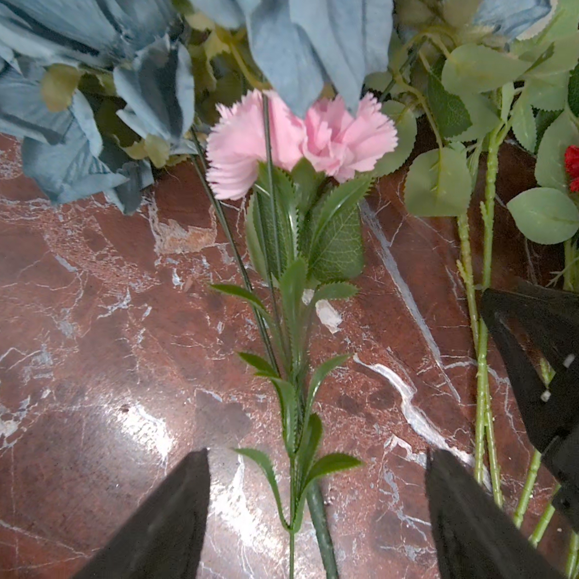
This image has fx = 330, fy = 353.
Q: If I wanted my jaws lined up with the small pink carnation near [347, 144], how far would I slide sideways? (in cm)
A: right 1.1cm
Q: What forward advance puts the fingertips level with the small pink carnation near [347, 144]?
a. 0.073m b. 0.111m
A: a
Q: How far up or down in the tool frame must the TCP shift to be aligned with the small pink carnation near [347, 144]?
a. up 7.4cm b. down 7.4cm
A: a
